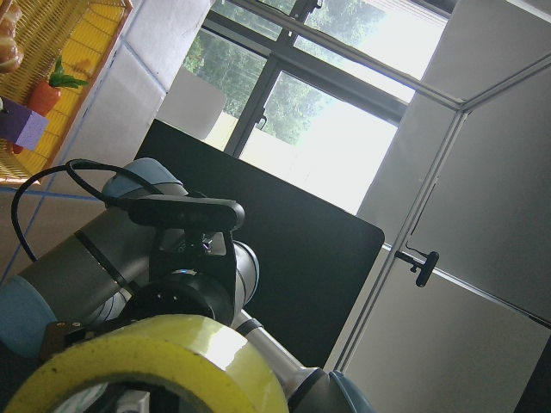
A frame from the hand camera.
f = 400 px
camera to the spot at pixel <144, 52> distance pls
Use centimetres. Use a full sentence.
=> The distance from the camera to the spot at pixel <144, 52> is 105.6 centimetres.
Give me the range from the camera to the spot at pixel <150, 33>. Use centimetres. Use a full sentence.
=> Along the camera's viewing axis, the spot at pixel <150, 33> is 104.1 centimetres out.
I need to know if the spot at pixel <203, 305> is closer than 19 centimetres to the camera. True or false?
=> False.
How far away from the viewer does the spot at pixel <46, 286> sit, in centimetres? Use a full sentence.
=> From the lens, the spot at pixel <46, 286> is about 36.1 centimetres away.
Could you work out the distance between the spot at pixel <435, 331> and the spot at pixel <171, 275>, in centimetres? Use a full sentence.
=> Taking depth into account, the spot at pixel <435, 331> and the spot at pixel <171, 275> are 251.4 centimetres apart.
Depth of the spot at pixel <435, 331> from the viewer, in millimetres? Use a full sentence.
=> The range from the camera to the spot at pixel <435, 331> is 2475 millimetres.
